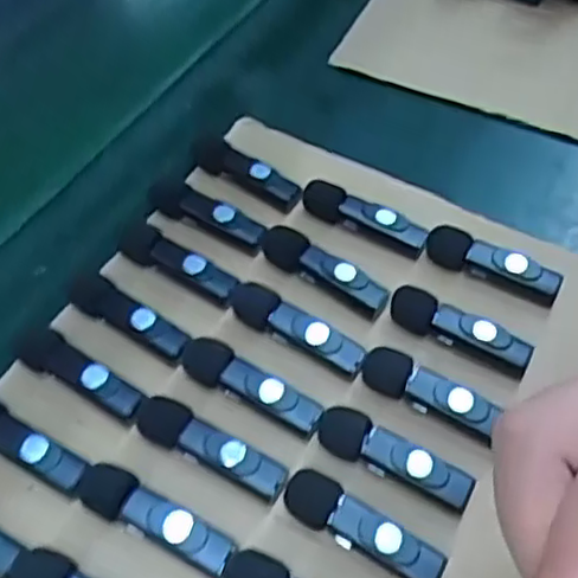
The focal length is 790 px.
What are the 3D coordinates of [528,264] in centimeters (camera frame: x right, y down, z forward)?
(11.1, -1.1, 36.0)

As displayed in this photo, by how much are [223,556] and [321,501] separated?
4.1 centimetres

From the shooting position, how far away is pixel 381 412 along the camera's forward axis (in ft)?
1.117

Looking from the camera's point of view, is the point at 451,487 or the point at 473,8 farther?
the point at 473,8

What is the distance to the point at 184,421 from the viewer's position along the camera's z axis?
1.062 feet

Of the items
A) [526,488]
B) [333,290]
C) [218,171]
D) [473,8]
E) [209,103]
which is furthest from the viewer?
[473,8]

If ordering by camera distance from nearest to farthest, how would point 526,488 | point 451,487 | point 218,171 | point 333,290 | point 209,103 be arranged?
point 526,488, point 451,487, point 333,290, point 218,171, point 209,103

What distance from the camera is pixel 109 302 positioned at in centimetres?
35.9

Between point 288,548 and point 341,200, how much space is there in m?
0.167

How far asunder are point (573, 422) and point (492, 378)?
0.180 metres

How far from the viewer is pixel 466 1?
1.666 feet

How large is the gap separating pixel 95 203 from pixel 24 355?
10.4 cm

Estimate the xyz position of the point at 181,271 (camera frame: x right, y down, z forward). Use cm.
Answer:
(-4.9, -0.8, 36.5)

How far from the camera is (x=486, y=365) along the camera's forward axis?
346 mm

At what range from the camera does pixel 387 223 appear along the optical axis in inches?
15.02

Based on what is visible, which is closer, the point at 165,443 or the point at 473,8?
the point at 165,443

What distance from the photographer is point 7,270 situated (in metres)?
0.399

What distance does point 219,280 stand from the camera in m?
0.365

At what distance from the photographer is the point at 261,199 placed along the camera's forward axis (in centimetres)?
40.4

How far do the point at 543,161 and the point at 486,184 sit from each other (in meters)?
0.041

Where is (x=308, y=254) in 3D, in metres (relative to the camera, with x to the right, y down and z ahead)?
(0.009, -0.016, 0.369)

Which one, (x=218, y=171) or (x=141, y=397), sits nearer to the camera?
(x=141, y=397)

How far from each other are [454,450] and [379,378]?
4.3 centimetres
